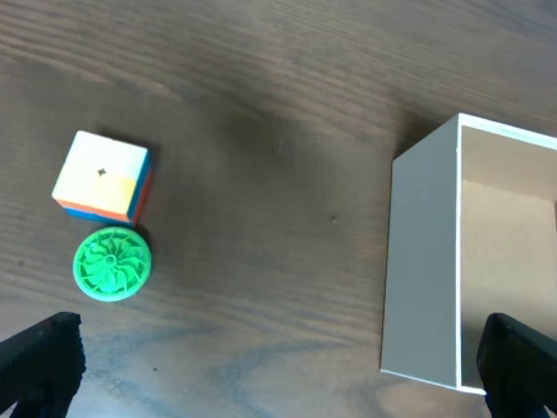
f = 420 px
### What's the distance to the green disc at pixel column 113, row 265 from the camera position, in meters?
0.287 m

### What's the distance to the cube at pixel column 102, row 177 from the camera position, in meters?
0.279 m

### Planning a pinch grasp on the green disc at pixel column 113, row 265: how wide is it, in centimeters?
5.2 cm

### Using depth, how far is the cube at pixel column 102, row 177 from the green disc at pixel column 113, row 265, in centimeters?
6.2 cm

